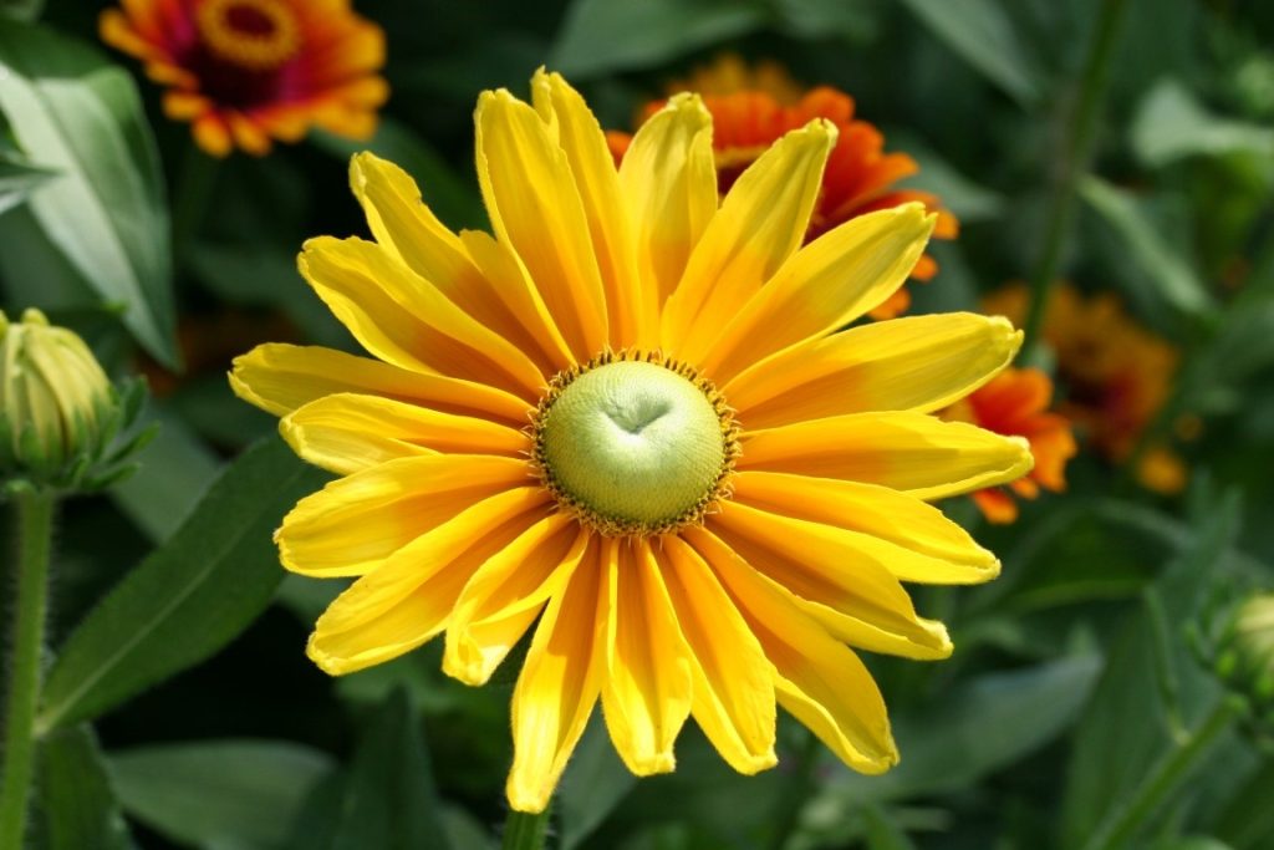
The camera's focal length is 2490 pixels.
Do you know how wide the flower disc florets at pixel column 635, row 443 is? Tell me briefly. About 1.0 inches across.
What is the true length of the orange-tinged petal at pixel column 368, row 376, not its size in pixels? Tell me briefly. Estimated 1.5 inches.
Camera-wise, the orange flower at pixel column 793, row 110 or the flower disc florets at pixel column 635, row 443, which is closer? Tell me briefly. The flower disc florets sits closer.
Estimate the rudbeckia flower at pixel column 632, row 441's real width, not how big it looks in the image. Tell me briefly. It's about 3.8 inches across.
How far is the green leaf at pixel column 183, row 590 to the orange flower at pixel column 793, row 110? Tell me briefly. About 4.5 inches.
